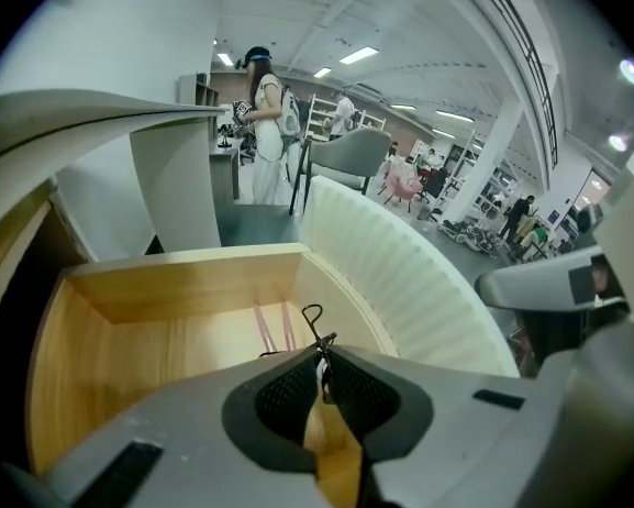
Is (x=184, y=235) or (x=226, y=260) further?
(x=184, y=235)

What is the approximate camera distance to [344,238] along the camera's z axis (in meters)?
0.15

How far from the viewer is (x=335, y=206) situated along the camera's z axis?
0.15 m

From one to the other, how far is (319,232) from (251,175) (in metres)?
2.95

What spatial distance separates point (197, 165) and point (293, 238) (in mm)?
796

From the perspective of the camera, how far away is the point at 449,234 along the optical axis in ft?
6.78

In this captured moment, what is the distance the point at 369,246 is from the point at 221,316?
0.19 meters

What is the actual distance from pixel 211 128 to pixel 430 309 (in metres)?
2.21

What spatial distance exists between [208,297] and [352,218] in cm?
17.3

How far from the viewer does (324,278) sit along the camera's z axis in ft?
0.54

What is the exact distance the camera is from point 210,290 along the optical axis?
0.16 meters

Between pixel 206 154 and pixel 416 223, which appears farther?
pixel 416 223

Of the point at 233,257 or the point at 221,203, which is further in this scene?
the point at 221,203

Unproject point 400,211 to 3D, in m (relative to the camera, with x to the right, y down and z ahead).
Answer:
(1.578, -0.822, 2.944)

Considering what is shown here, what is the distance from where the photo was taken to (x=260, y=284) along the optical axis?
0.589 ft

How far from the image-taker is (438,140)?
4.48 m

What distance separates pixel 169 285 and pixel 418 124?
7152mm

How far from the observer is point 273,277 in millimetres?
180

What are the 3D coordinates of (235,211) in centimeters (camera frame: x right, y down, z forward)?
(-67.7, -36.0, 130.7)

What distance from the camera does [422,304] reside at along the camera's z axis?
0.10 metres

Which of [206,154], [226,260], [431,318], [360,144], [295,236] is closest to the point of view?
[431,318]

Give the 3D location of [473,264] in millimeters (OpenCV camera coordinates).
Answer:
(2092, 104, 1746)

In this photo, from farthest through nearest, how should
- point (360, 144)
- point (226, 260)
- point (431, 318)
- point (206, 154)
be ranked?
point (360, 144) → point (206, 154) → point (226, 260) → point (431, 318)
